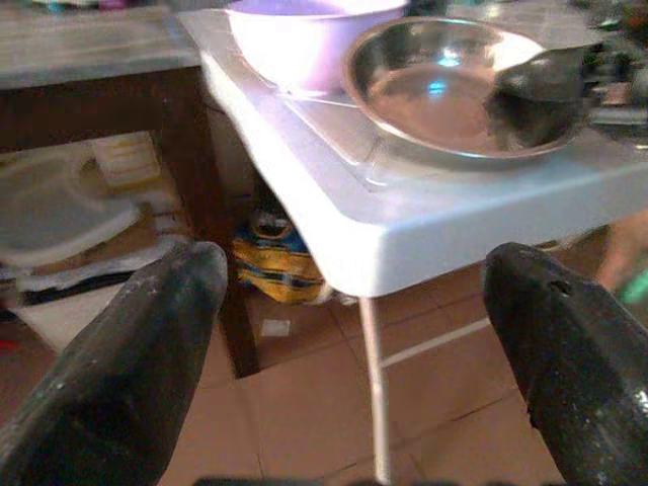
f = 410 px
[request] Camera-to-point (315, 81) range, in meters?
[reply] ~0.325 m.
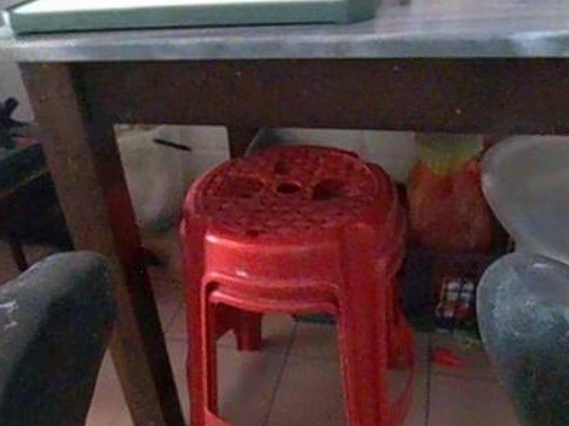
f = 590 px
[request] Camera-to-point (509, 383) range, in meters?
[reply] ~0.087 m.
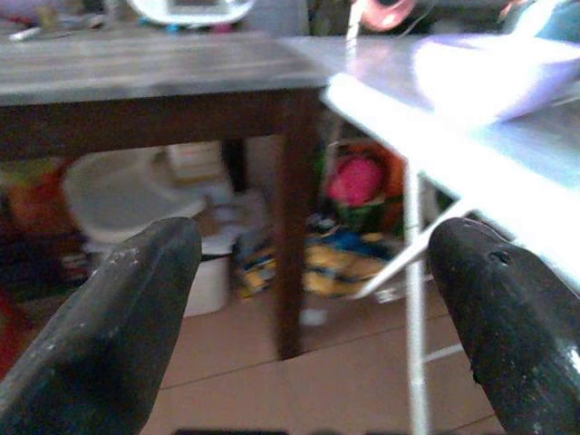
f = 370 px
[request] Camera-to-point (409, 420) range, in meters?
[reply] ~0.789 m.
